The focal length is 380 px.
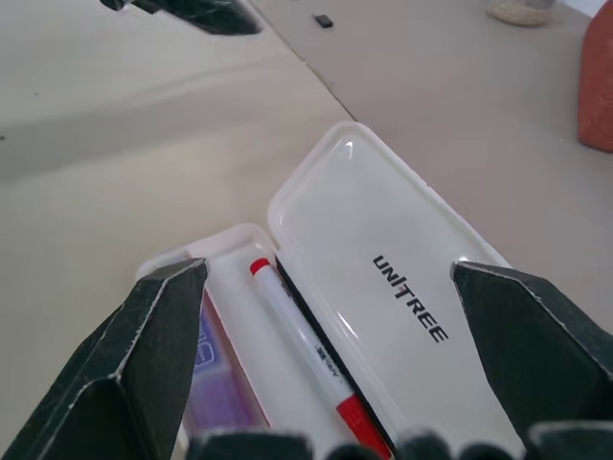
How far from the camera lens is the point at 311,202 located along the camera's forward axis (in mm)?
236

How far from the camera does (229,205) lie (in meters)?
0.275

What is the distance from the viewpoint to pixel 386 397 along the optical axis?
0.628ft

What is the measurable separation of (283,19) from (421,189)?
368mm

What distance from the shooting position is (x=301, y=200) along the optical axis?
0.792 ft

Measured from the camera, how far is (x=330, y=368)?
201mm

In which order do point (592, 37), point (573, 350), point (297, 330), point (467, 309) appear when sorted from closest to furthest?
point (573, 350), point (467, 309), point (297, 330), point (592, 37)

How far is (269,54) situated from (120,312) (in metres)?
0.397

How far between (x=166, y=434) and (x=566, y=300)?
79 mm

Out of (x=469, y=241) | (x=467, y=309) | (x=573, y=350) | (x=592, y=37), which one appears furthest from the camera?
(x=592, y=37)

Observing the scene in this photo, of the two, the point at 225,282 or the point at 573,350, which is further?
the point at 225,282

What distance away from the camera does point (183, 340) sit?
8.2 cm

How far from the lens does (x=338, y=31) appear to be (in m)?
0.443

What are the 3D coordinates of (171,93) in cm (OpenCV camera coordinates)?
(-12.4, -12.9, 35.7)

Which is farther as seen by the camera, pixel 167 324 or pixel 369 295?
pixel 369 295

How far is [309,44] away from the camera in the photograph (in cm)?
42.3

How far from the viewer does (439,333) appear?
0.177 metres

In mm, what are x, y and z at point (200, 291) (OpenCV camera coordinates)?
(-26, 16, 96)

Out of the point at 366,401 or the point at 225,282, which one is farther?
the point at 225,282

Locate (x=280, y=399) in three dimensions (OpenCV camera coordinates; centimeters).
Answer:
(-1.2, 8.9, 19.7)

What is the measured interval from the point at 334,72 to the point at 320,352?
295 millimetres

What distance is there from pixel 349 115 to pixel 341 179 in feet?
0.474

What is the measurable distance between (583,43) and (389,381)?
44.2cm
